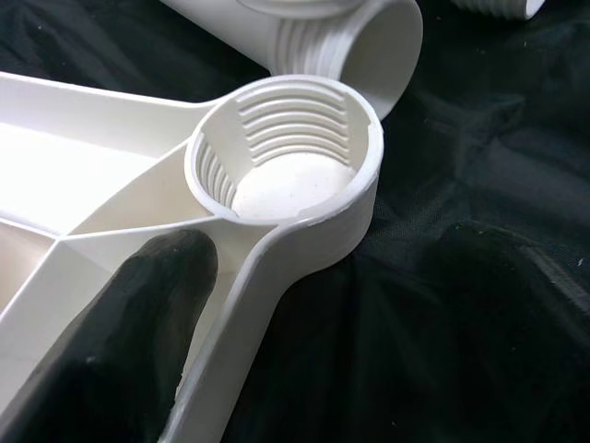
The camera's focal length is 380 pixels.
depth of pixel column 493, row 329 0.075 metres
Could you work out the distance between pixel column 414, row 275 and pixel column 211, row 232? 0.057 metres
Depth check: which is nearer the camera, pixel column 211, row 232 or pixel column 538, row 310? Pixel column 538, row 310
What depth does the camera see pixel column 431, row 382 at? 0.089 metres
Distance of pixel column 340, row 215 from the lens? 0.091 metres
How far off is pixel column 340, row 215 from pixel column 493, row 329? 0.041 metres
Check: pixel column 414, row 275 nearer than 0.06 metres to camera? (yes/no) No
